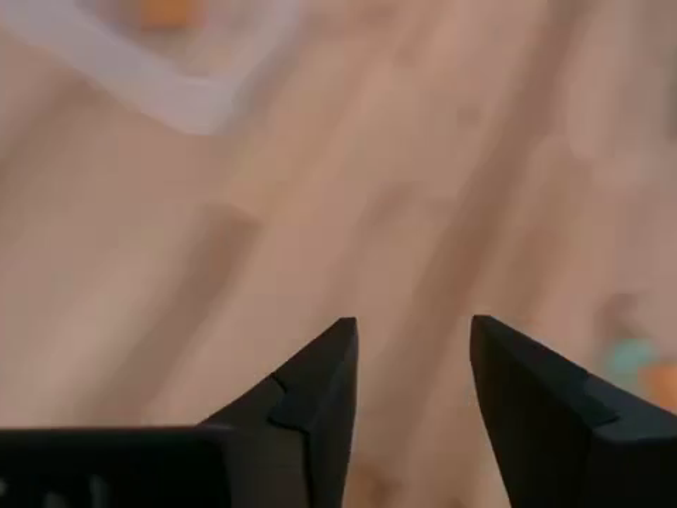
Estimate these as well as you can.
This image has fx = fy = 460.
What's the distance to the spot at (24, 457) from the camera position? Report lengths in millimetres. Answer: 38 mm.
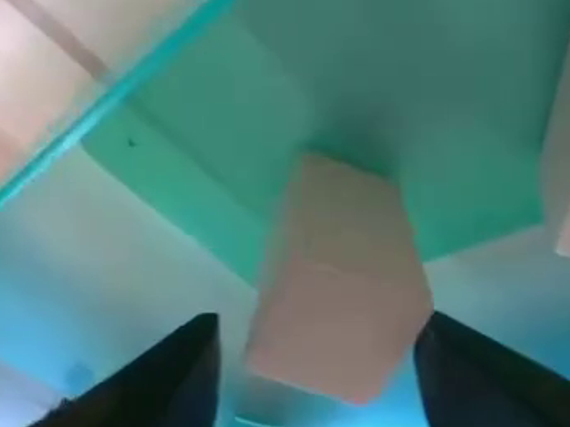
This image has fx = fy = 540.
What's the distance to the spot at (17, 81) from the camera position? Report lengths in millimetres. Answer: 155 mm.
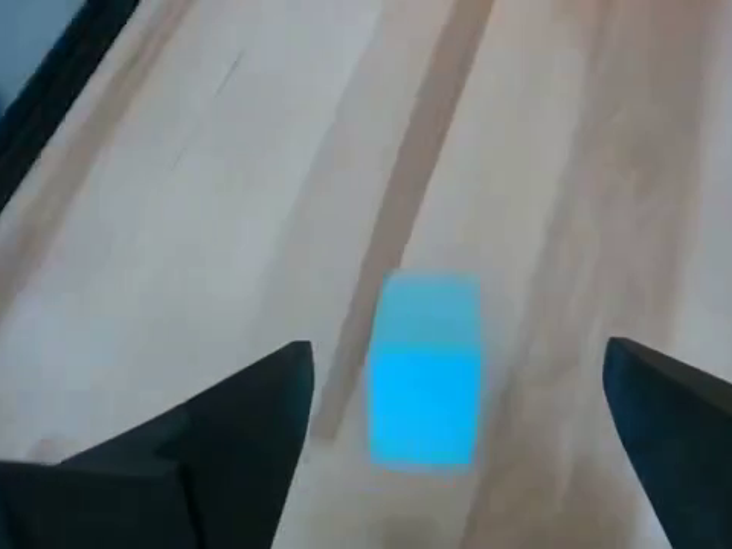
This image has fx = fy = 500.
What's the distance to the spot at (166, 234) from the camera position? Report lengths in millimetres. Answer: 180 mm.
